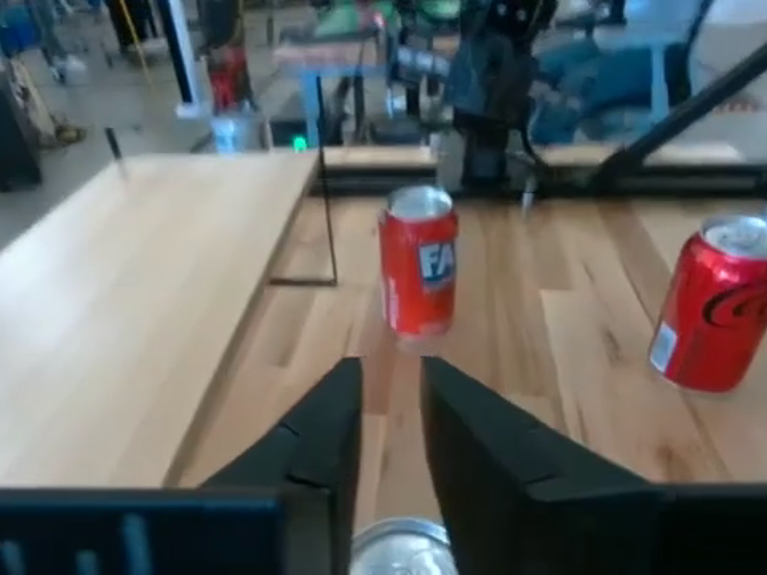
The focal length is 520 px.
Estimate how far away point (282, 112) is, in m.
2.32
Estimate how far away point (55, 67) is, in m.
4.86
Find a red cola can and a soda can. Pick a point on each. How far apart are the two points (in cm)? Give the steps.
Red cola can: at (735, 272), depth ≈ 33.1 cm
Soda can: at (401, 545), depth ≈ 18.9 cm
Offset in the image plane ≈ 25.4 cm
Depth offset = 33.1 - 18.9 = 14.2 cm
Total distance = √(offset in the image plane² + depth offset²) = √(25.4² + 14.2²) = 29.1 cm
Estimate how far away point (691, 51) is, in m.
1.58
